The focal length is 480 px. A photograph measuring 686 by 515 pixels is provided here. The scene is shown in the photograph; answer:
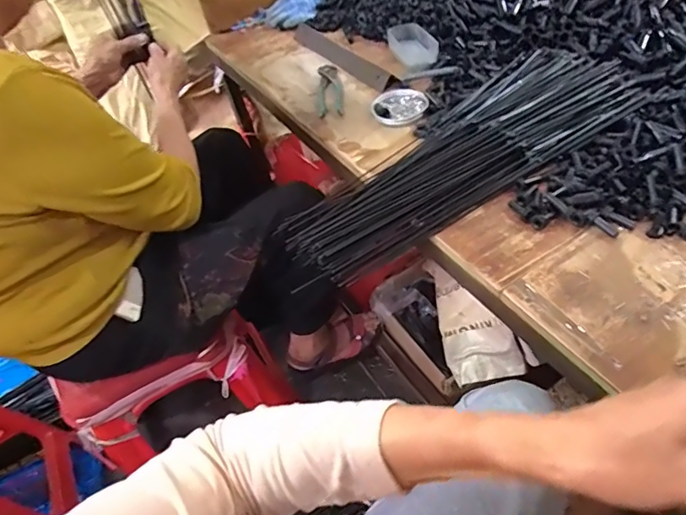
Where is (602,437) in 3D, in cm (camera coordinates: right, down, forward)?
(13.1, 9.1, 23.2)

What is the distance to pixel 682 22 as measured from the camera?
0.74 m

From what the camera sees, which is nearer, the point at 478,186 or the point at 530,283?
the point at 530,283

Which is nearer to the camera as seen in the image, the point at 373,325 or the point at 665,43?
the point at 665,43

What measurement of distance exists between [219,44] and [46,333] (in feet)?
2.23

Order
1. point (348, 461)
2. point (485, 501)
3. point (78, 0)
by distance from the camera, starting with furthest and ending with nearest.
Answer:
point (78, 0), point (485, 501), point (348, 461)

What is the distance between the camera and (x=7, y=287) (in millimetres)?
636

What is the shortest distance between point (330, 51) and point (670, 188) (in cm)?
67.8

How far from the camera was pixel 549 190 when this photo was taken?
578mm

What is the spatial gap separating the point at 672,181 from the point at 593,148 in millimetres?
106

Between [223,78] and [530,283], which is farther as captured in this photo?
[223,78]

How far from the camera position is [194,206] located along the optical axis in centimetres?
76.5

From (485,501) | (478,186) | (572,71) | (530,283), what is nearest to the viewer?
(485,501)

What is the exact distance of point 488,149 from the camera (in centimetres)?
62.1

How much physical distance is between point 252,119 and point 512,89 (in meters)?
0.71

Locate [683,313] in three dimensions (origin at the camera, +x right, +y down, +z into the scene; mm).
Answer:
(340, 56, 451)

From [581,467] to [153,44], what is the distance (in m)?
0.97

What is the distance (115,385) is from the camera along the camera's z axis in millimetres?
836

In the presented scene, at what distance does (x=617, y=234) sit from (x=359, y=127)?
0.41 m

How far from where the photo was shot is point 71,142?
55.9 cm

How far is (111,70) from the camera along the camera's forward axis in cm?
91.5

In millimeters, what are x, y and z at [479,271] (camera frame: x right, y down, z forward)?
(156, 16, 532)

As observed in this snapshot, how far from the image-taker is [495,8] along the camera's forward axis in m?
0.87
